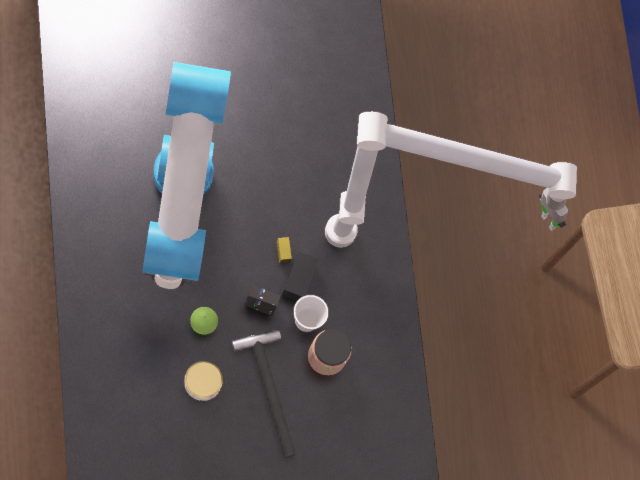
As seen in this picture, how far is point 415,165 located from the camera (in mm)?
5028

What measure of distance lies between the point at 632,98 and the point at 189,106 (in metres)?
2.175

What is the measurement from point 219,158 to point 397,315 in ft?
1.830

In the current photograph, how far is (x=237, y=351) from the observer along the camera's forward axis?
12.799 feet

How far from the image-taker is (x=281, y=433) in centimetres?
383.6

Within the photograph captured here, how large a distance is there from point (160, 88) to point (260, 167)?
304mm

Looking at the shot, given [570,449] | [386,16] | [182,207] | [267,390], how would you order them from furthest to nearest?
[386,16] > [570,449] > [267,390] > [182,207]

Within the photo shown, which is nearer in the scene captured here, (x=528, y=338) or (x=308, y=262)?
(x=308, y=262)

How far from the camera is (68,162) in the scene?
13.049ft

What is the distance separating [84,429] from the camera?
3.803 m

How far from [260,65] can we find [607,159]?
4.689 feet

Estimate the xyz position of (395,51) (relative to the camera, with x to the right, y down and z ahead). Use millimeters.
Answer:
(226, -564, 5125)

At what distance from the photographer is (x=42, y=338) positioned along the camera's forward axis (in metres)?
4.730

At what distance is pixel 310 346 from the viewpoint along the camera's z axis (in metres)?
3.910

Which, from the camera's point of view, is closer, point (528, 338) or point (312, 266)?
point (312, 266)

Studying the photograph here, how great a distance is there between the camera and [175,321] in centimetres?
390.2

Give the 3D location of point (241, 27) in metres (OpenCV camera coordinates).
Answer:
(-0.190, -0.513, 4.134)
